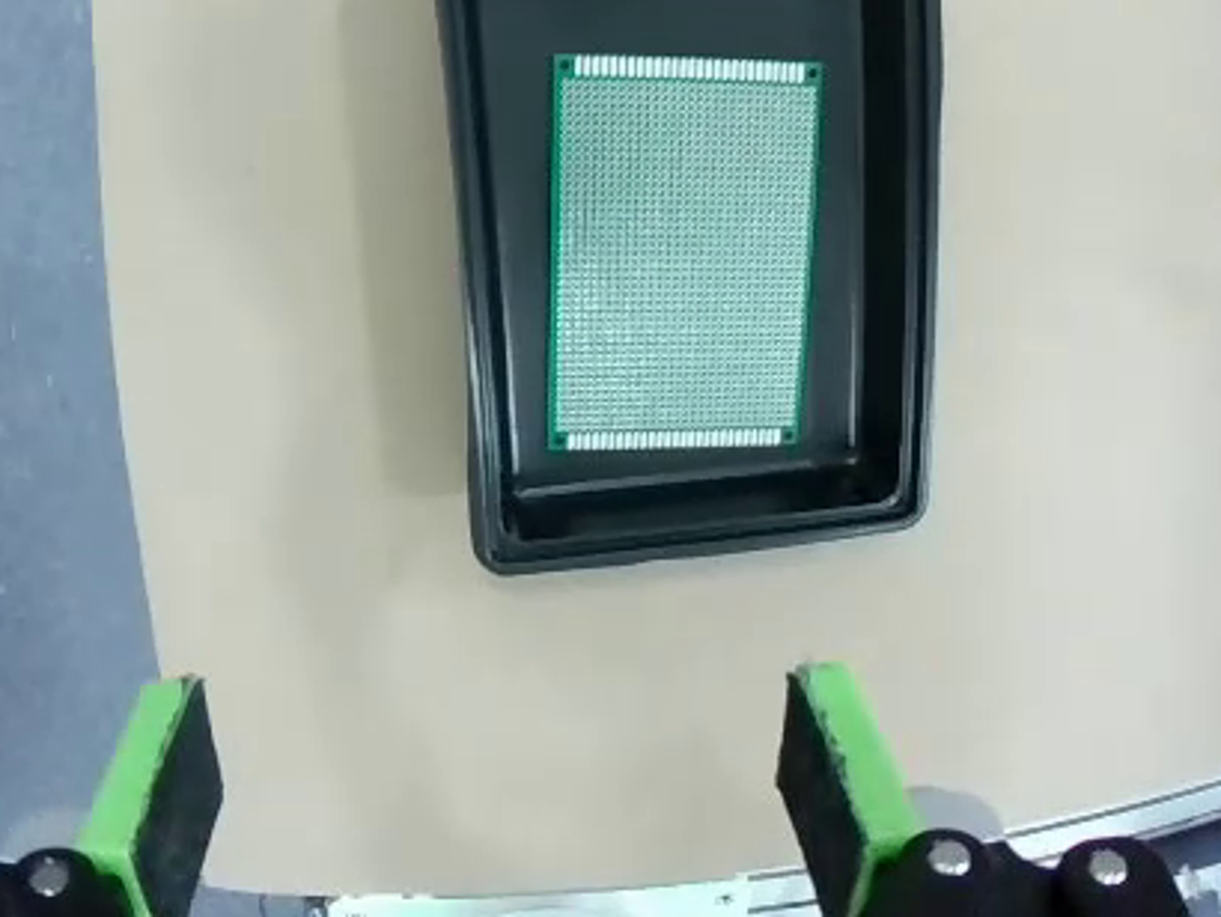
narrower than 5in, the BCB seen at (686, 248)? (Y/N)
Y
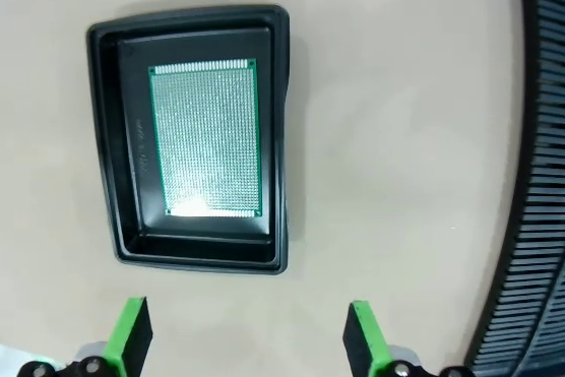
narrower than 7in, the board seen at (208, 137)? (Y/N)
Y
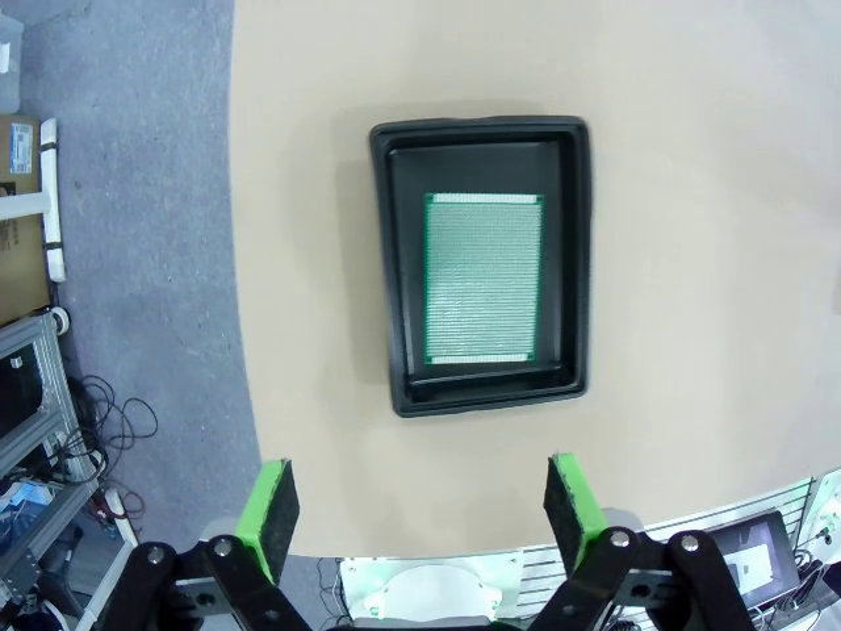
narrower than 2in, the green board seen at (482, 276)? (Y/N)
N
